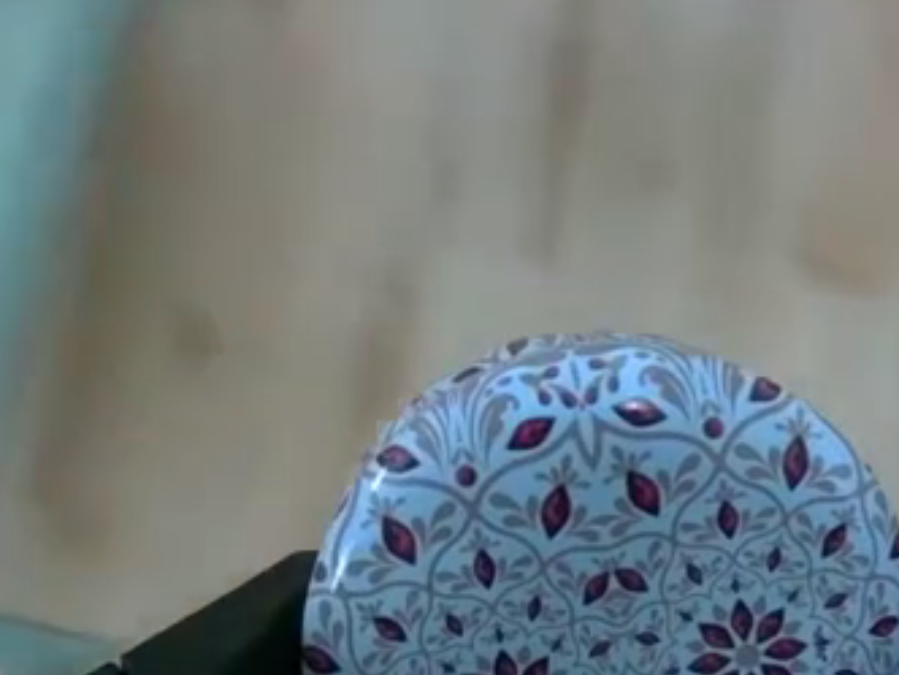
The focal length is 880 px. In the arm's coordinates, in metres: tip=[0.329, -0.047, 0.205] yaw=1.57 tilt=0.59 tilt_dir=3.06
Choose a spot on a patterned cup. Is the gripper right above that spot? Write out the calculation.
Patterned cup: at (618, 616)
Where the gripper would land: (595, 592)
Error right in the picture: about -0.002 m
Error up in the picture: about -0.004 m
Picture right, in the arm's axes = (cos(yaw), sin(yaw)) = (cos(1.57), sin(1.57)) = (0.001, 1.000)
Picture up, in the arm's axes = (-sin(yaw), cos(yaw)) = (-1.000, 0.001)
Move = error right * picture right + error up * picture up = -0.002 * (0.001, 1.000) + (-0.004) * (-1.000, 0.001) = (0.004, -0.002) m
Target = tip + move = (0.329, -0.047) + (0.004, -0.002) = (0.333, -0.049) m
Distance to move = sqrt(0.004^2 + (-0.002)^2) = 0.004 m
Lined up (within 0.02 m)? 0.004 < 0.02, so yes
